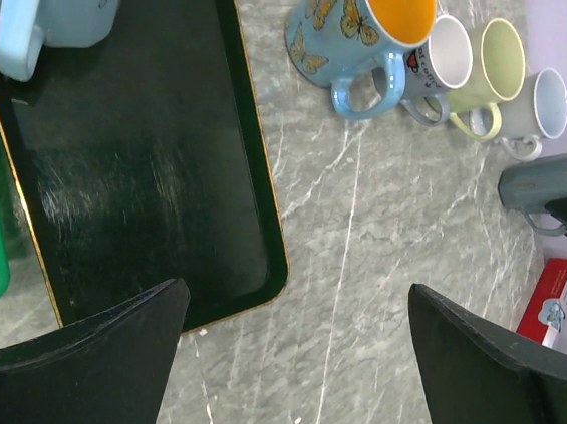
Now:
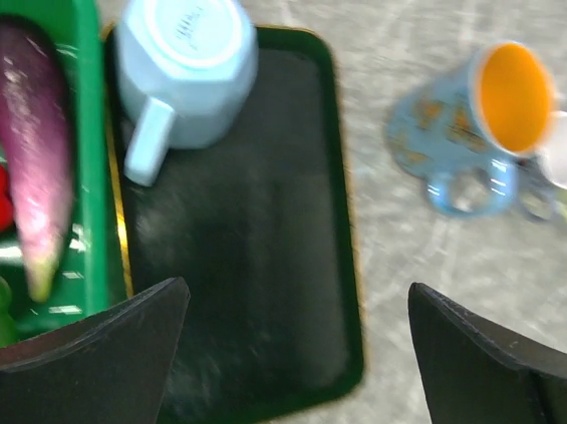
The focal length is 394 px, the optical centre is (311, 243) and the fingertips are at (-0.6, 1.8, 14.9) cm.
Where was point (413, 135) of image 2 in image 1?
[311, 37]
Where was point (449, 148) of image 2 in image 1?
[345, 47]
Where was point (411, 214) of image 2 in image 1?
[318, 123]
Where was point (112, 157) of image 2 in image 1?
out of view
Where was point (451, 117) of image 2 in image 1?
[343, 10]
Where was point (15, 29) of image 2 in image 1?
out of view
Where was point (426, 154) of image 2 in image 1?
[323, 56]
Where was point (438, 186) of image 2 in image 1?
[339, 92]
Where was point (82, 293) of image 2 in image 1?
out of view
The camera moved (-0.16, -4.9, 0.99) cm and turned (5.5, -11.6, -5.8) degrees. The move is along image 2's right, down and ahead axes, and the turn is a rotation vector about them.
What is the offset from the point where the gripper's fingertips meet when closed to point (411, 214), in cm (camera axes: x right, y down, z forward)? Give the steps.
In image 1: (318, 123)
Lens distortion: small
Without the rotation = (318, 123) rotated by (-5.5, 11.6, 5.8) degrees = (408, 166)
Disparity in y = 166 - 214 = -48 px
Pixels from centre = 166 - 243 = -77 px
Depth = (focal length * move down - pixels from centre * move ahead) / disparity = (394 * (-4.9) - (-77) * 0.99) / (-48) = (-1930.6 - (-76.23)) / (-48) = -1854.37 / (-48) = 38.6 cm
Right of the camera = (x - centre x) * depth / focal length = (411 - 311) * 38.6 / 394 = 9.8 cm
Down from the camera = (y - centre y) * depth / focal length = (214 - 243) * 38.6 / 394 = -2.8 cm
From the fingertips = (right, down, depth) - fingertips = (9.8, -2.8, 38.6) - (-0.6, 1.8, 14.9) = (10.4, -4.6, 23.7) cm
Between the fingers? no
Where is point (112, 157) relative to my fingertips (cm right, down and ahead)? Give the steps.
In image 1: out of view, so can't triangulate
Depth ≈ 27.3 cm
Right of the camera = (x - centre x) * depth / focal length = (112 - 311) * 27.3 / 394 = -13.8 cm
Down from the camera = (y - centre y) * depth / focal length = (157 - 243) * 27.3 / 394 = -6.0 cm
From the fingertips = (right, down, depth) - fingertips = (-13.8, -6.0, 27.3) - (-0.6, 1.8, 14.9) = (-13.2, -7.8, 12.4) cm
Between the fingers? no
